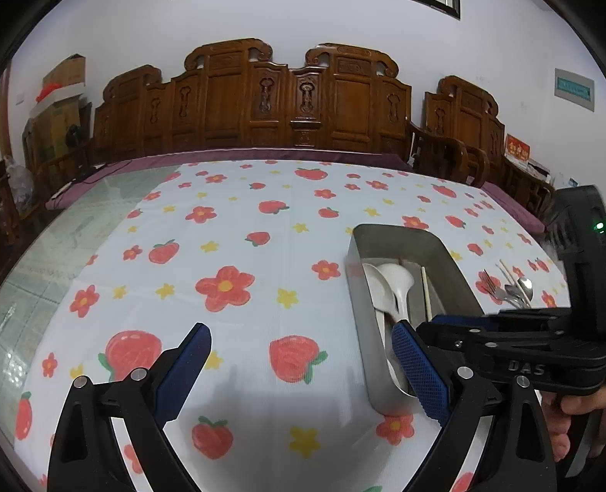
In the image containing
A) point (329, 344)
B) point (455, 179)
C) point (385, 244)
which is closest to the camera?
point (329, 344)

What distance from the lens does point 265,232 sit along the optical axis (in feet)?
1.148

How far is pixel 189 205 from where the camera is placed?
412mm

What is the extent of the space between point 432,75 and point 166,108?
5.280 ft

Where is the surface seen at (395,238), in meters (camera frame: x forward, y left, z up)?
(0.292, -0.120, 0.011)

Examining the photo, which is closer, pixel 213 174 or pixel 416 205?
pixel 416 205

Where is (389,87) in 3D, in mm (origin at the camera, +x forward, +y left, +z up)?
(1054, -483, 903)

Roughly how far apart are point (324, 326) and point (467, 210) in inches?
20.01

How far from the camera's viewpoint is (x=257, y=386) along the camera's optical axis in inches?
6.73

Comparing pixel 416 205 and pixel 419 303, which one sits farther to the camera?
pixel 416 205

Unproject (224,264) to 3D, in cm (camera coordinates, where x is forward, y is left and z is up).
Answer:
(28.8, 10.0, -2.3)

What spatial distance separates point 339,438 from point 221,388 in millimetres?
106

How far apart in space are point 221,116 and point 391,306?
51.39 inches

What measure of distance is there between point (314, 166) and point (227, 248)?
0.386m

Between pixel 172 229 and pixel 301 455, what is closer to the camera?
pixel 301 455

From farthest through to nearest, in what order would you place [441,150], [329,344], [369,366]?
[441,150] → [329,344] → [369,366]

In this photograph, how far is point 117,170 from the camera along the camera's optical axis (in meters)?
0.976

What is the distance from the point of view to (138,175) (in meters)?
0.572

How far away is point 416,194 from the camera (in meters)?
0.520

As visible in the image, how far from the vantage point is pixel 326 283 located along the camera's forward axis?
0.274 meters

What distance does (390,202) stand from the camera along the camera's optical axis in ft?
1.522

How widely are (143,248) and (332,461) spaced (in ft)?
1.188

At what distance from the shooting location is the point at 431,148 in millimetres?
905
